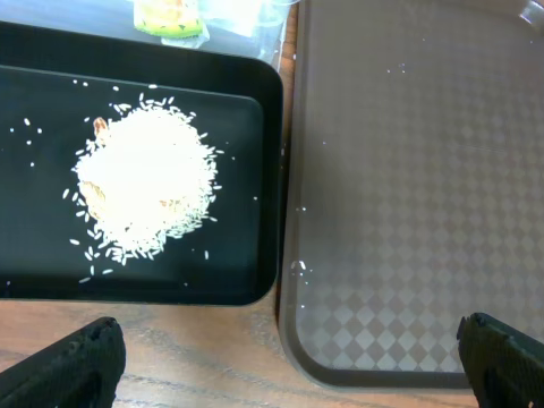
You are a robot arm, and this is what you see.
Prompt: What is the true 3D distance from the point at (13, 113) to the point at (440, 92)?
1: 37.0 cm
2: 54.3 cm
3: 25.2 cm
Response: 1: 37.0 cm

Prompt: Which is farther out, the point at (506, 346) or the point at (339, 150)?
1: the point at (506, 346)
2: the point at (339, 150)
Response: 2: the point at (339, 150)

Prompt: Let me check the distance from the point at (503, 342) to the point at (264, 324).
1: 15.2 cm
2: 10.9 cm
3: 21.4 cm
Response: 3: 21.4 cm

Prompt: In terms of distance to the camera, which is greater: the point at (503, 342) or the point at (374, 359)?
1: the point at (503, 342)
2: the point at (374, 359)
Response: 2: the point at (374, 359)

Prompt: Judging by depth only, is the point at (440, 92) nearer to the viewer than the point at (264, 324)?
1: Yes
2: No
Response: 2: No

